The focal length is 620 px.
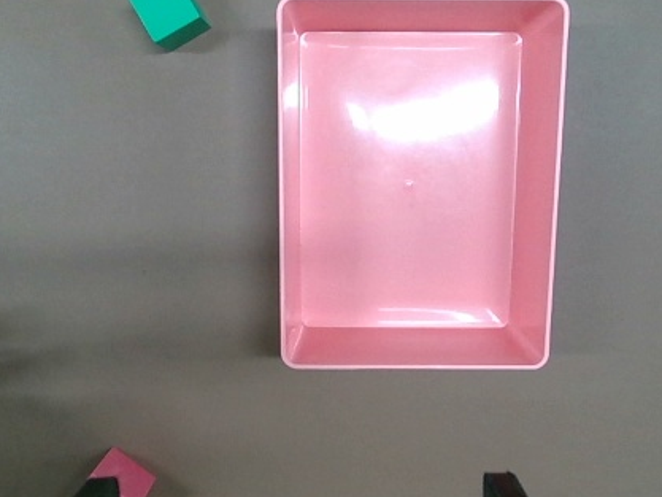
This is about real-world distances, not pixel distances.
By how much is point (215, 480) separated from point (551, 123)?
1.680ft

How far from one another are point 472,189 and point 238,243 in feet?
0.804

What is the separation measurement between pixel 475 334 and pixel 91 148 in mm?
434

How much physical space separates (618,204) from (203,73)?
43.8 centimetres

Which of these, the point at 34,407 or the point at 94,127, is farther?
the point at 34,407

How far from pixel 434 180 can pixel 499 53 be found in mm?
138

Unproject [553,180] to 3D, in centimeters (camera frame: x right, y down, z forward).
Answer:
(19.5, -6.0, 53.5)

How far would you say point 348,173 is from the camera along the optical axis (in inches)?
24.53

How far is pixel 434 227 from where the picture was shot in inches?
24.79

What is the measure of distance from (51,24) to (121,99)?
3.81 inches

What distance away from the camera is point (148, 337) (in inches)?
25.89

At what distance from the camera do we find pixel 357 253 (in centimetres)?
63.6

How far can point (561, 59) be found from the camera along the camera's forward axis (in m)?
0.513

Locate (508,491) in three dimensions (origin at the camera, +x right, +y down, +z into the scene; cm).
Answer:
(3.9, 5.4, 13.4)

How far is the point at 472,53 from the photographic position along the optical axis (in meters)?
0.600

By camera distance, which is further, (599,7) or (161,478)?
(161,478)

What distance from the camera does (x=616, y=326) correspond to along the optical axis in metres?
0.640

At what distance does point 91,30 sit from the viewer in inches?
23.96

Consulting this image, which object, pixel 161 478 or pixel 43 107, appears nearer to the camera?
pixel 43 107

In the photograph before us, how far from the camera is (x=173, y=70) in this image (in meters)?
0.613

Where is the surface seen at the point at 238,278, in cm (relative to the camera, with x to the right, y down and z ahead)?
(-9.6, 3.2, 64.4)
